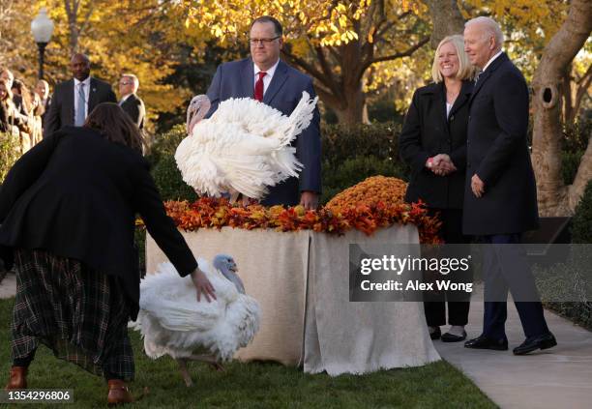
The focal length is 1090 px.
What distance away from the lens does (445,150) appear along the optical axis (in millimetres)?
7676

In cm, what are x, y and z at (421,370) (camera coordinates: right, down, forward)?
(77, 103, 670)

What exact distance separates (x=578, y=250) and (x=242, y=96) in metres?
4.25

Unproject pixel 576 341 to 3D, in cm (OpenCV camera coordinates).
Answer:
(206, 101, 797)

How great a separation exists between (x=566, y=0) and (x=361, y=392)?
835 inches

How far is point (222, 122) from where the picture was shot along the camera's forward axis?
6.42 m

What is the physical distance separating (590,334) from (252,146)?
3480 mm

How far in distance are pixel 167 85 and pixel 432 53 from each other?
860cm

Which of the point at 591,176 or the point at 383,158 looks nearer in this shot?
the point at 591,176

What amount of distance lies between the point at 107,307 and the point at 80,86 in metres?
7.85

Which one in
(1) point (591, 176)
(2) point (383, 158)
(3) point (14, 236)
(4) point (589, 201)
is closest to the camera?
(3) point (14, 236)

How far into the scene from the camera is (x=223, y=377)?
6523 mm

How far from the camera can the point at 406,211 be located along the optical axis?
6879 millimetres

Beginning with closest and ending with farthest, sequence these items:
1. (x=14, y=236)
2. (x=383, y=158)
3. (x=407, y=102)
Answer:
1. (x=14, y=236)
2. (x=383, y=158)
3. (x=407, y=102)

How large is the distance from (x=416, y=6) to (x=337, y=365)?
44.1ft

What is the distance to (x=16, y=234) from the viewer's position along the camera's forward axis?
18.0 feet

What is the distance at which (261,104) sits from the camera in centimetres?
659

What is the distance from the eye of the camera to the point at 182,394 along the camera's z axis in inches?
239

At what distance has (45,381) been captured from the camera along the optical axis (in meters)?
6.53

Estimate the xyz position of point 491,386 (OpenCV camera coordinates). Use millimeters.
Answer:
(1135, 1053, 6289)

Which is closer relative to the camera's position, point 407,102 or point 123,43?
point 123,43

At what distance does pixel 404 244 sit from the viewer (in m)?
6.90

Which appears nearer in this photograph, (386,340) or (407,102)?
(386,340)
